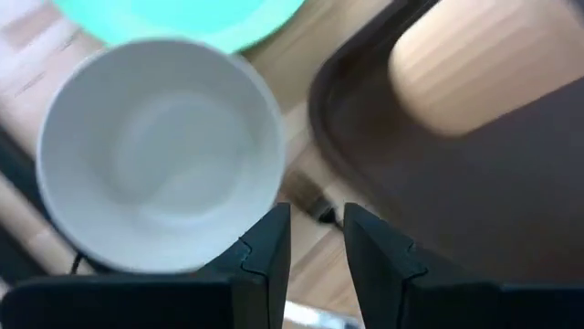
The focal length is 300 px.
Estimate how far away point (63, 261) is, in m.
0.252
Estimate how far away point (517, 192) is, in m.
0.294
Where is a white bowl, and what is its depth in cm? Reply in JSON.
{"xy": [161, 150], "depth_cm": 26.7}
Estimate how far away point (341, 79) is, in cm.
28.1
